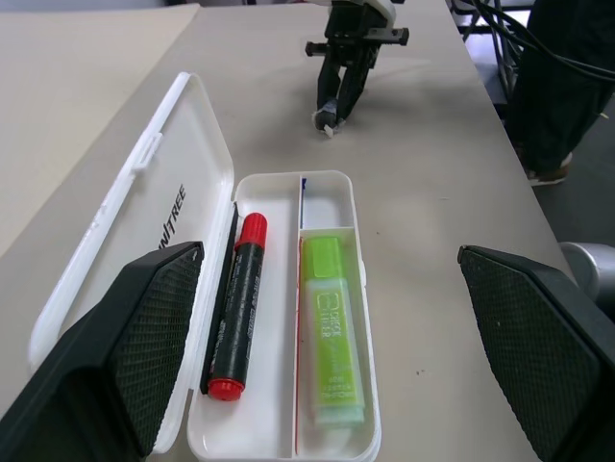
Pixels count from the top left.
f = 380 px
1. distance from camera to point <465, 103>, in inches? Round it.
Approximately 15 inches
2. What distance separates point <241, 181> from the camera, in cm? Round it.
Approximately 28 centimeters
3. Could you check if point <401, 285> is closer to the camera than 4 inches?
No
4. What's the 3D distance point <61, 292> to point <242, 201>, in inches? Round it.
Approximately 7 inches
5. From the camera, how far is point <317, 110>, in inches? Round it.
Approximately 14 inches
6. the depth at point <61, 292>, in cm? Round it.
Approximately 12 centimeters
